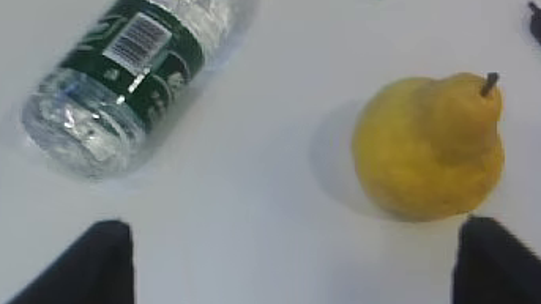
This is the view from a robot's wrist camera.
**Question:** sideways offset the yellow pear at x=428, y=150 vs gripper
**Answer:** right 6.5 cm

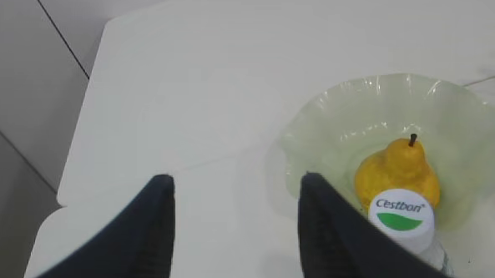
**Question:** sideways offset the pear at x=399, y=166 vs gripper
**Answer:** right 14.6 cm

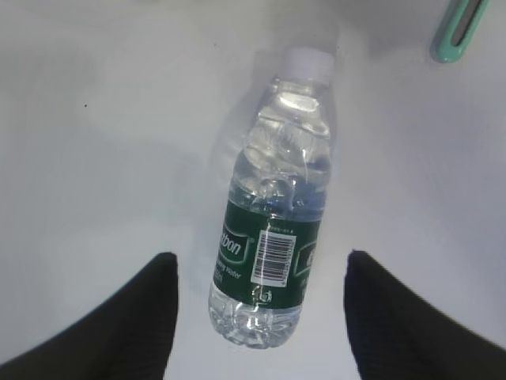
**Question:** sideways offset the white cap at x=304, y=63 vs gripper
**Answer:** right 2.5 cm

